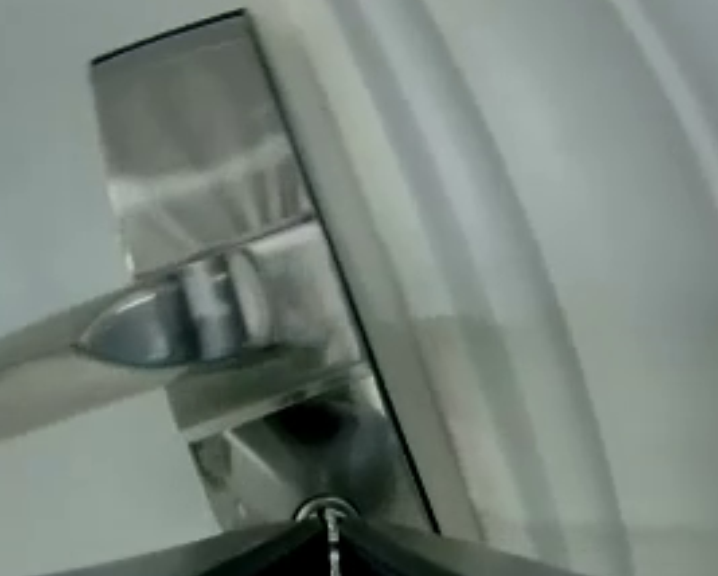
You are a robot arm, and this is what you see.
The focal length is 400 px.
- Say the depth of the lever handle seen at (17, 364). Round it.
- 2 inches
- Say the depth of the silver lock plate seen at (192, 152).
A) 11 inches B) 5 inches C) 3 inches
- B)
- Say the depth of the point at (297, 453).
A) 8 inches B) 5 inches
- B)
